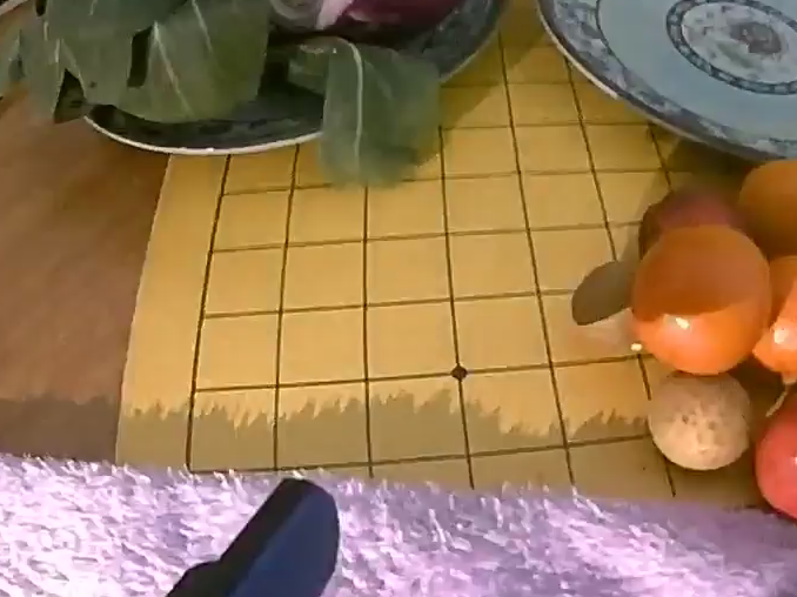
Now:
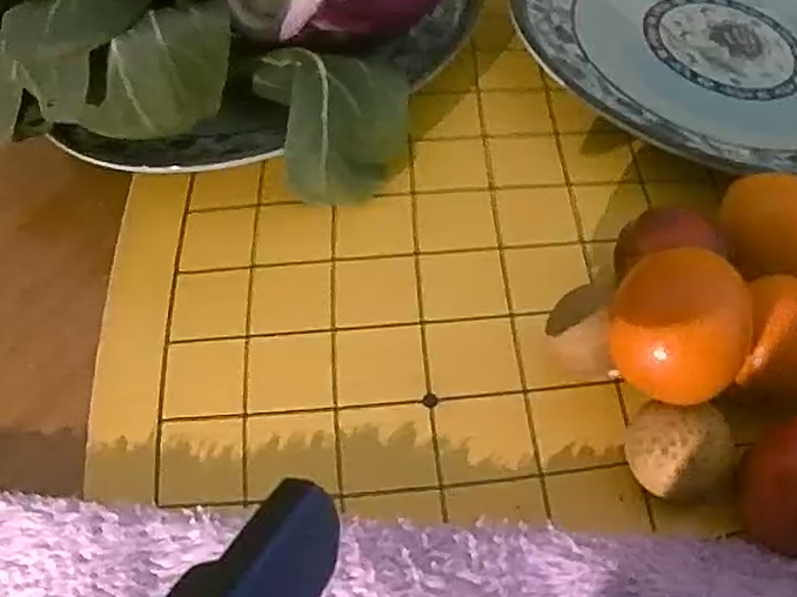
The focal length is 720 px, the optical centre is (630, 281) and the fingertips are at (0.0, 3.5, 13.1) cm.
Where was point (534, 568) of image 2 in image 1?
[557, 531]
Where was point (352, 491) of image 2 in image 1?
[380, 459]
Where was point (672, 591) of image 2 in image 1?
[692, 557]
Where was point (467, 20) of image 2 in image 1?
[495, 15]
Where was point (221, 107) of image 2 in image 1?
[258, 92]
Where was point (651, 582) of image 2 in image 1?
[672, 547]
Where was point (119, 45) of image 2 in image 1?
[161, 29]
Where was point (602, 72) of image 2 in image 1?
[625, 65]
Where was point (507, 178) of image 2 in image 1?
[534, 164]
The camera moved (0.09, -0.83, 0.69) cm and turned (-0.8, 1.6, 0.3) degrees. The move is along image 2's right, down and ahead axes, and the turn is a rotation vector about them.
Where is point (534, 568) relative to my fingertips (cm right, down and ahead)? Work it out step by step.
Match in image 1: (557, 531)
Lens distortion: too large to triangulate
Depth by eye ≈ 14.4 cm
Right of the camera ≈ -2.0 cm
Down from the camera ≈ 6.1 cm
From the fingertips = (right, down, depth) - fingertips = (-2.0, 6.1, 14.4) - (0.0, 3.5, 13.1) = (-2.0, 2.6, 1.3) cm
Between the fingers? no
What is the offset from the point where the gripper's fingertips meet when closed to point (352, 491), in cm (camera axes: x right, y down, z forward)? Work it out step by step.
Match in image 1: (380, 459)
Lens distortion: too large to triangulate
Depth by eye ≈ 15.3 cm
Right of the camera ≈ -6.4 cm
Down from the camera ≈ 4.9 cm
From the fingertips = (right, down, depth) - fingertips = (-6.4, 4.9, 15.3) - (0.0, 3.5, 13.1) = (-6.4, 1.4, 2.2) cm
Between the fingers? no
